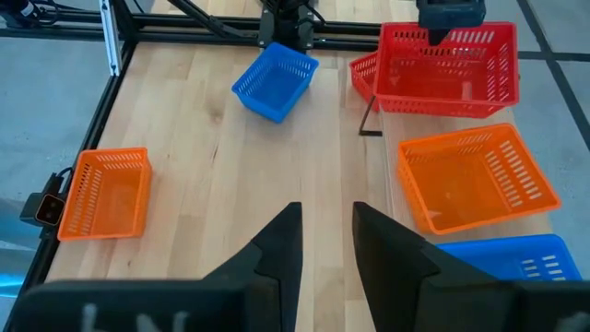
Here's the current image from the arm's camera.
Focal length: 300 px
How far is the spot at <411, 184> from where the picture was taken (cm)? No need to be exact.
roughly 34 cm

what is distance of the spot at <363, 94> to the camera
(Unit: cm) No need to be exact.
roughly 62 cm

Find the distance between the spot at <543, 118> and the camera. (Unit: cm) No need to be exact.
roughly 163 cm

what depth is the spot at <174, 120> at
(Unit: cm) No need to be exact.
roughly 60 cm

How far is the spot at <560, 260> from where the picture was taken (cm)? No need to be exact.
roughly 30 cm

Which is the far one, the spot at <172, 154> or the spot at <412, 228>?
the spot at <172, 154>

